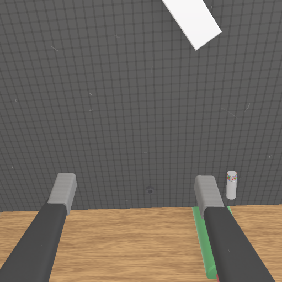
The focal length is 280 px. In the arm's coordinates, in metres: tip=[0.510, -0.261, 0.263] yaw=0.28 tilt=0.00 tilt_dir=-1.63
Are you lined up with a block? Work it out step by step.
Block: pixel (191, 16)
Spot straight below the gripper: (136, 54)
Gap right in the image ≈ 0.056 m
Gap up in the image ≈ 0.046 m
Image right, in the arm's axes = (cos(yaw), sin(yaw)) = (cos(0.28), sin(0.28)) = (0.961, 0.276)
Image up, in the arm's axes = (-sin(yaw), cos(yaw)) = (-0.276, 0.961)
Move = gap right × image right + gap up × image up = 0.056 × (0.961, 0.276) + 0.046 × (-0.276, 0.961) = (0.041, 0.060) m
Target = tip + move = (0.510, -0.261) + (0.041, 0.060) = (0.551, -0.201) m
Distance to move = √(0.041² + 0.060²) = 0.073 m
Lined up (within 0.02 m)? 0.073 ≥ 0.02, so no
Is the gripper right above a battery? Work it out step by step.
Battery: pixel (231, 184)
Spot straight below the gripper: (136, 54)
Gap right in the image ≈ 0.148 m
Gap up in the image ≈ -0.194 m
Image right, in the arm's axes = (cos(yaw), sin(yaw)) = (cos(0.28), sin(0.28)) = (0.961, 0.276)
Image up, in the arm's axes = (-sin(yaw), cos(yaw)) = (-0.276, 0.961)
Move = gap right × image right + gap up × image up = 0.148 × (0.961, 0.276) + (-0.194) × (-0.276, 0.961) = (0.196, -0.146) m
Target = tip + move = (0.510, -0.261) + (0.196, -0.146) = (0.706, -0.407) m
Distance to move = √(0.196² + (-0.146)²) = 0.244 m
Lined up (within 0.02 m)? 0.244 ≥ 0.02, so no
